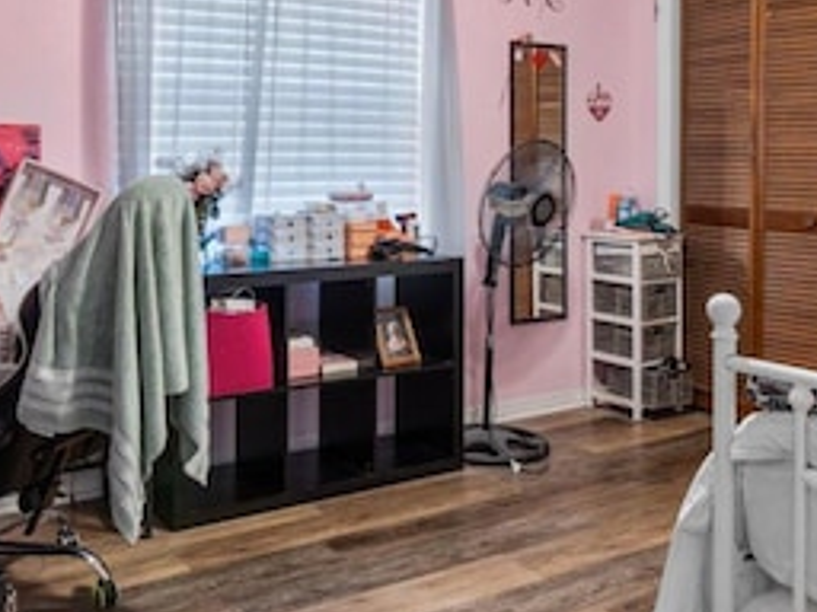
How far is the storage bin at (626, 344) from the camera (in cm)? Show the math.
Edge pixels: (590, 340), (677, 343)
Real size ≈ 39.5 cm
Size in pixels = √((677 - 590)² + (343 - 340)²) = 87 px
Focal length ≈ 970 px
Distance = focal length · real size / size in pixels = 970 · 39.5 / 87 = 440.4 cm
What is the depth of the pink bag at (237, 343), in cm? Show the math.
Edge pixels: (238, 299), (238, 397)
Real size ≈ 32.9 cm
Size in pixels = 397 - 299 = 98 px
Distance = focal length · real size / size in pixels = 970 · 32.9 / 98 = 325.6 cm
